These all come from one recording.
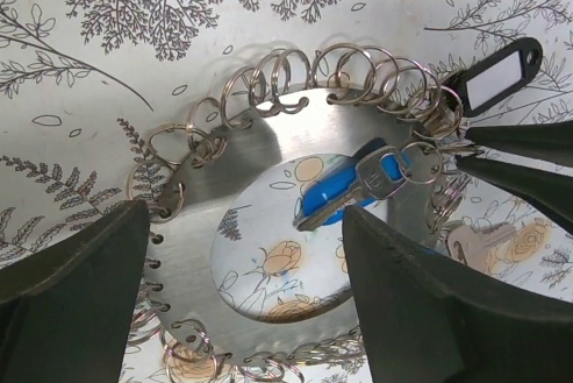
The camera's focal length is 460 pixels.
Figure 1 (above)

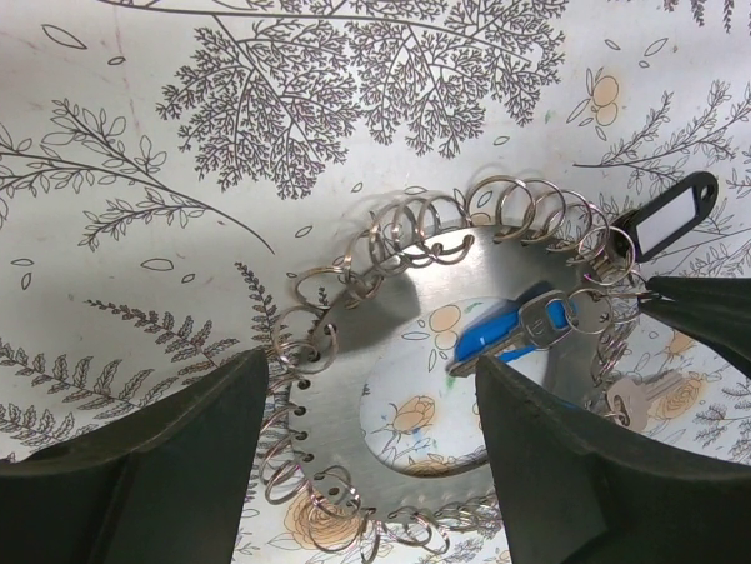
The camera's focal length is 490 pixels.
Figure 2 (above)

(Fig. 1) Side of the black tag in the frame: right.
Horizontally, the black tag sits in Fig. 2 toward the right.
